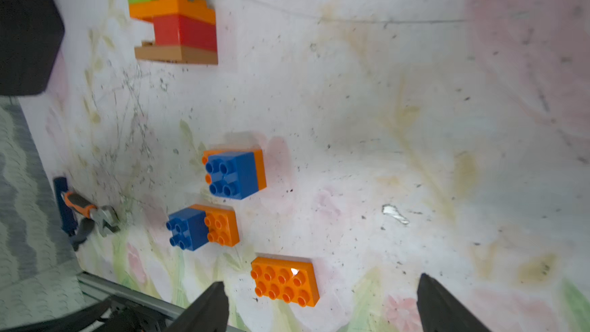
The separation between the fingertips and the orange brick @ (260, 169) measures 12 cm.
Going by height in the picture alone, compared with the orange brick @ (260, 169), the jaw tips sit lower.
